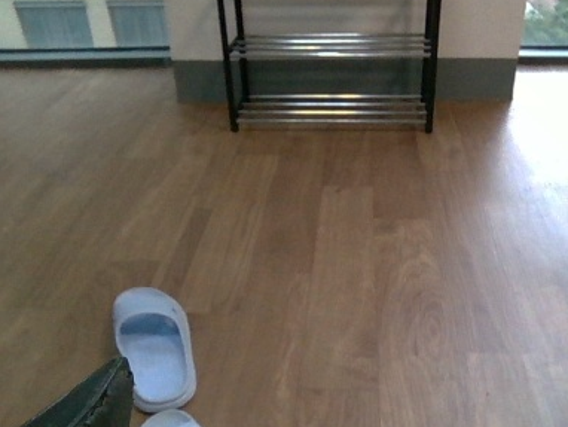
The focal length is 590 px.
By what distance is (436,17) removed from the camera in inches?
59.31

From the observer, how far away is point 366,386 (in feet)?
2.464

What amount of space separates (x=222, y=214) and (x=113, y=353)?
39.3 cm

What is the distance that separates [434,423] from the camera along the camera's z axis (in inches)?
27.23

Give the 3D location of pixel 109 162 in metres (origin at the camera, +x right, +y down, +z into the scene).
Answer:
(-0.393, -0.113, 1.382)

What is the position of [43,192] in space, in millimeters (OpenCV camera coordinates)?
(-497, -42, 1273)

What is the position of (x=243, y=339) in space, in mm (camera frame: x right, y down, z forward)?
(-57, 181, 843)

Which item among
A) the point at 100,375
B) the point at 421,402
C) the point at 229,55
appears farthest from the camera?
the point at 229,55

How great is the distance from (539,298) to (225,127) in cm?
92.1

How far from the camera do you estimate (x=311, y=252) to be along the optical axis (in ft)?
3.373

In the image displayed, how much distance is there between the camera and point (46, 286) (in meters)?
0.982

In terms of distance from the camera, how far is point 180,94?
1.765 m

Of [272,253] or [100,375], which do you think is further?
[272,253]

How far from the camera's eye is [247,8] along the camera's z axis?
5.394 feet

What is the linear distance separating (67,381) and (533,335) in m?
0.644

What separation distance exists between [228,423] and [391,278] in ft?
1.214

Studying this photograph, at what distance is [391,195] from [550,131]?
1.756ft

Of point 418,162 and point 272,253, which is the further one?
point 418,162

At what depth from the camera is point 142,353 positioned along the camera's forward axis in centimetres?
80.6

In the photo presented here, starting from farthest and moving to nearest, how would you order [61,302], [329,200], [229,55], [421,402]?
[229,55] → [329,200] → [61,302] → [421,402]

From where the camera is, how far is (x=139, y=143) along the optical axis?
1.476 meters

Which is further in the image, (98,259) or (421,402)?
(98,259)

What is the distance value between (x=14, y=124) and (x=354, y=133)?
889mm
